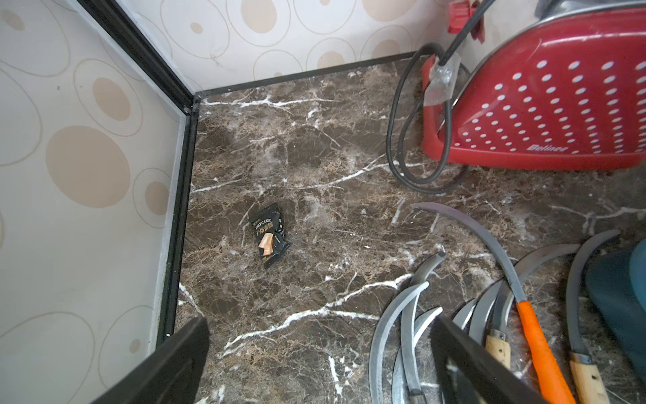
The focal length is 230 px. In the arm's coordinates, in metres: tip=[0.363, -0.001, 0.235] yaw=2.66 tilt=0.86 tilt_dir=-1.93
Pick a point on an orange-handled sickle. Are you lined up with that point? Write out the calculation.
Orange-handled sickle: pixel (555, 390)
Where the gripper would land if lowered vertically: (344, 307)
Error right in the picture ≈ 0.222 m
Error up in the picture ≈ -0.076 m
Picture right, in the arm's axes = (cos(yaw), sin(yaw)) = (cos(2.66), sin(2.66)) = (-0.886, 0.463)
Picture up, in the arm's axes = (-sin(yaw), cos(yaw)) = (-0.463, -0.886)
Move = error right · picture right + error up · picture up = 0.222 · (-0.886, 0.463) + (-0.076) · (-0.463, -0.886) = (-0.162, 0.170) m
Target = tip + move = (0.363, -0.001) + (-0.162, 0.170) = (0.201, 0.169) m
Length of the move = √((-0.162)² + 0.170²) = 0.235 m
Lined up (within 0.02 m)? 0.235 ≥ 0.02, so no
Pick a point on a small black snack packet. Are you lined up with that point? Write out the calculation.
Small black snack packet: pixel (265, 222)
Where the gripper would land if lowered vertically: (344, 307)
Error right in the picture ≈ -0.110 m
Error up in the picture ≈ 0.109 m
Picture right, in the arm's axes = (cos(yaw), sin(yaw)) = (cos(2.66), sin(2.66)) = (-0.886, 0.463)
Picture up, in the arm's axes = (-sin(yaw), cos(yaw)) = (-0.463, -0.886)
Move = error right · picture right + error up · picture up = -0.110 · (-0.886, 0.463) + 0.109 · (-0.463, -0.886) = (0.047, -0.148) m
Target = tip + move = (0.363, -0.001) + (0.047, -0.148) = (0.410, -0.149) m
Length of the move = √(0.047² + (-0.148)²) = 0.155 m
Lined up (within 0.02 m)? 0.155 ≥ 0.02, so no
